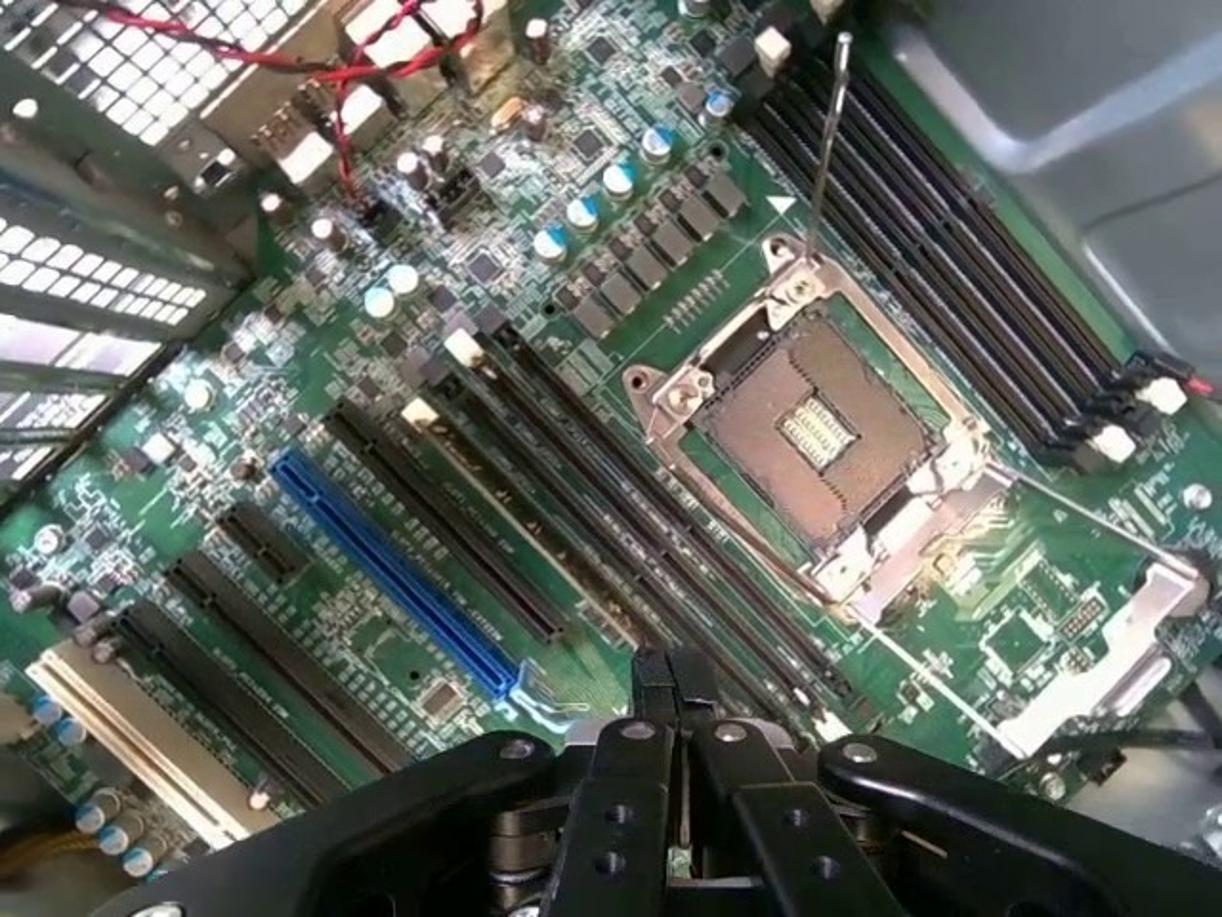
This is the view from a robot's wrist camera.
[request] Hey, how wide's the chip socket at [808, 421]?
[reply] approx. 5.8 cm
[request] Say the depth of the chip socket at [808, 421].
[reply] approx. 22.2 cm
